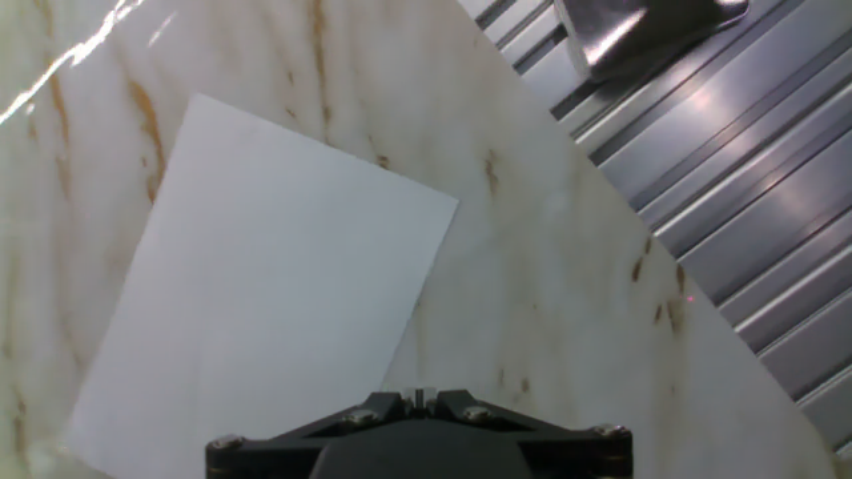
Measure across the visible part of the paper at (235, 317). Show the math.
Physical size ≈ 20.5 cm
Edge pixels: (128, 274), (381, 376)
Size in the image = √((381 − 128)² + (376 − 274)²) = 273 px
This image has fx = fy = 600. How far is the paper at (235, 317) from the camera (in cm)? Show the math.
Distance = focal length × physical size / size in the image = 600 × 20.5 / 273 = 45.1 cm
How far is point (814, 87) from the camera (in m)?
0.37
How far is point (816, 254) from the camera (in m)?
0.38
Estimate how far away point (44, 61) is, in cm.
45.6
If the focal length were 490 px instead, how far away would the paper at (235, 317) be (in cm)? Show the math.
Distance = focal length × physical size / size in the image = 490 × 20.5 / 273 = 36.8 cm
